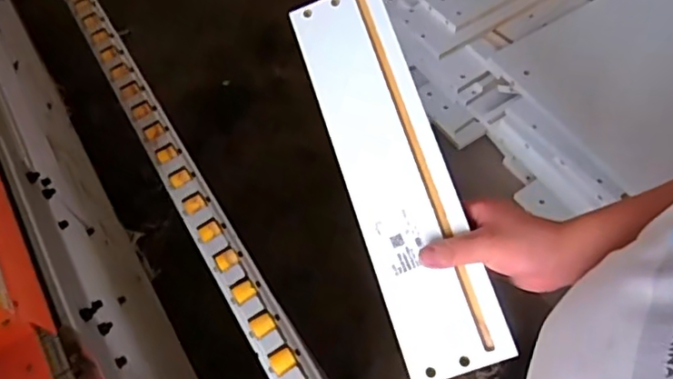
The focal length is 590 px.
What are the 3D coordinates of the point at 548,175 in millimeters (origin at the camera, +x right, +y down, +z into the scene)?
(409, -27, 1118)

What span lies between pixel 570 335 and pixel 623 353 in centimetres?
6.7

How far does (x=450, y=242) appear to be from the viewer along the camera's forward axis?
0.536 metres

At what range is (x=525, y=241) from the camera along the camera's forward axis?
1.703ft

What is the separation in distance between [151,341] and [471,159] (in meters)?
0.825

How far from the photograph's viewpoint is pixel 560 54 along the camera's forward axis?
46.36 inches

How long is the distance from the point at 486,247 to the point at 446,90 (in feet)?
2.916

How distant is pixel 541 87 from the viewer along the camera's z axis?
1.111 m

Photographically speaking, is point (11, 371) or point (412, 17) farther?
point (412, 17)

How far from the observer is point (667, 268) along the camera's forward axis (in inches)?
12.08

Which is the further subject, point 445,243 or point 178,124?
point 178,124

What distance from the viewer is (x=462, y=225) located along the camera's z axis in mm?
552

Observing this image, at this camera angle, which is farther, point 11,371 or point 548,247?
point 11,371

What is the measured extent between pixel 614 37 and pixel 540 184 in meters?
0.345

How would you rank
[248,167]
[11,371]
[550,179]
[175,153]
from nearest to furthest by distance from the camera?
1. [11,371]
2. [175,153]
3. [550,179]
4. [248,167]

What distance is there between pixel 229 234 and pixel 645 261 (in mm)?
550

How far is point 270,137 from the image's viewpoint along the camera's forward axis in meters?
1.882

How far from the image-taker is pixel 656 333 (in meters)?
0.293

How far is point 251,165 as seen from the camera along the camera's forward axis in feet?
5.854

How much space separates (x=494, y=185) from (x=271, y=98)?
2.998 ft

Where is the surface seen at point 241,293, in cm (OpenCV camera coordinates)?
(-11.4, 12.4, 72.5)

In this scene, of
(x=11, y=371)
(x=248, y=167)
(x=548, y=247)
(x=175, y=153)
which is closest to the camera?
(x=548, y=247)

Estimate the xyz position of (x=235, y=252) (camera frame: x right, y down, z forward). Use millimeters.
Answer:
(-125, 78, 749)
